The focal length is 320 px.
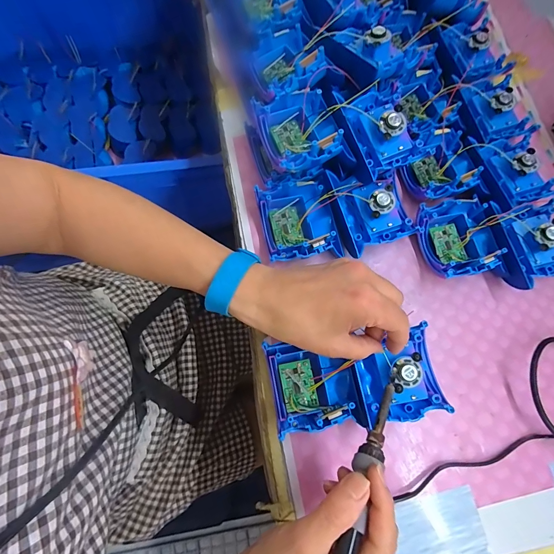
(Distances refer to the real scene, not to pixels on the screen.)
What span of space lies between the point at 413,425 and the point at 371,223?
0.673 feet

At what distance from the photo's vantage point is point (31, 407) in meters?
0.182

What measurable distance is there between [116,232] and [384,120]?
0.890 ft

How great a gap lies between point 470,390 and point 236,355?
1.079ft

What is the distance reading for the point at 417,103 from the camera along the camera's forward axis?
1.304 feet

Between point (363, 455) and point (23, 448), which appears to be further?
point (363, 455)

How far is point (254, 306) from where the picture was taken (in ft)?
0.767

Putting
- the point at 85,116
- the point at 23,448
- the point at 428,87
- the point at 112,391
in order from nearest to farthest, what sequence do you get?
the point at 23,448 → the point at 112,391 → the point at 428,87 → the point at 85,116

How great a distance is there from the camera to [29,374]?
0.597ft

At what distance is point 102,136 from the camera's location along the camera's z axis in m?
0.711

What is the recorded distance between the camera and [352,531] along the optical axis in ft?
0.682

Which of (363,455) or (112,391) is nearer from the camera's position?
(363,455)

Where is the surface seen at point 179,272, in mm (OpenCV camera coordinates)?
(-77, -4, 255)

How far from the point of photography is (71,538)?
199mm

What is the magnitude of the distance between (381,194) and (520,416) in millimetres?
259

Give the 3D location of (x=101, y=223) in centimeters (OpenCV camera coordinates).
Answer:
(-14.4, -4.4, 26.5)

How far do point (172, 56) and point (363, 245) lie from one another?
731 mm

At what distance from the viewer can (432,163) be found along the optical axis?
0.372 metres

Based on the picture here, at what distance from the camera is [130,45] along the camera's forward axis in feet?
2.417

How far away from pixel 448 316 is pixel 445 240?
0.082 m

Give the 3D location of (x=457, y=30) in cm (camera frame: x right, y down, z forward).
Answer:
(23.9, -32.5, 42.6)

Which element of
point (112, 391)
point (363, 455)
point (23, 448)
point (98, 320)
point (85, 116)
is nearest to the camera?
point (23, 448)

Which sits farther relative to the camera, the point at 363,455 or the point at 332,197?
the point at 332,197
